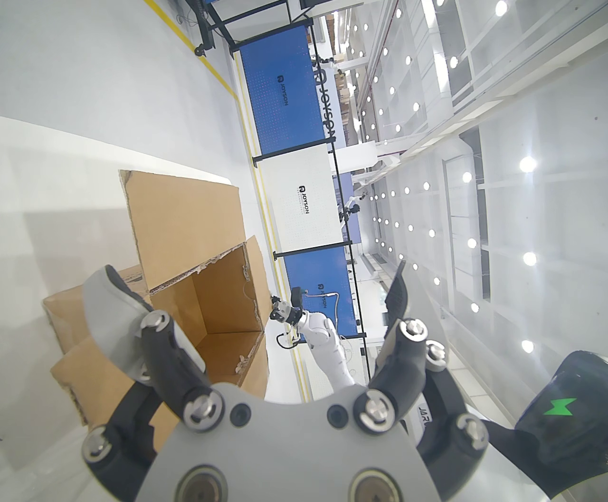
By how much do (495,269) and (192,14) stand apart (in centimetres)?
611.8

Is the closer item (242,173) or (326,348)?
(326,348)

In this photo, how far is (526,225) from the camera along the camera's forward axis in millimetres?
3607

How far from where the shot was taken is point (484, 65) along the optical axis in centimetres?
339.7

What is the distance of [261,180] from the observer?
3.27m

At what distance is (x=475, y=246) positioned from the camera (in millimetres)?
4721

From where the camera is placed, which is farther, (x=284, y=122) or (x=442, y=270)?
(x=442, y=270)

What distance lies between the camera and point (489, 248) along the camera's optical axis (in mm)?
4434

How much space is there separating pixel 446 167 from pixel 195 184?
21.162ft

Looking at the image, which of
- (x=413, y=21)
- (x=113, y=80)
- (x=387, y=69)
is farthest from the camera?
(x=387, y=69)

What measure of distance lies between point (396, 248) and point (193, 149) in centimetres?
716.3

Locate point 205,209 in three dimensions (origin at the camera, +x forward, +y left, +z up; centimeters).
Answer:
(33.8, 12.6, 6.8)

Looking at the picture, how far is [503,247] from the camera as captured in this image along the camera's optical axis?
411.6 centimetres

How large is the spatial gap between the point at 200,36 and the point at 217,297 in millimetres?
2773

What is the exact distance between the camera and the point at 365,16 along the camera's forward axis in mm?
5624

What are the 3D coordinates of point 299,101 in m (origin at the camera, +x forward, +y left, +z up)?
(2.921, -0.126, 2.011)

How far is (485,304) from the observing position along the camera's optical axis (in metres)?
4.70

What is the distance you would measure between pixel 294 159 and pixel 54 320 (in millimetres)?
3205

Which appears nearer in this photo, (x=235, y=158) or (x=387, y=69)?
(x=235, y=158)

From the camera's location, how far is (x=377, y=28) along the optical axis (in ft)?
17.38

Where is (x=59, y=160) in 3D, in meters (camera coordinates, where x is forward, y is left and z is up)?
(0.290, 0.319, 0.130)

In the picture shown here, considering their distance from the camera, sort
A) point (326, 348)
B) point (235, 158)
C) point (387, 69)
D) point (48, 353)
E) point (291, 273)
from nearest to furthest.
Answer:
point (48, 353)
point (326, 348)
point (235, 158)
point (291, 273)
point (387, 69)

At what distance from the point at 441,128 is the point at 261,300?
550.9 centimetres
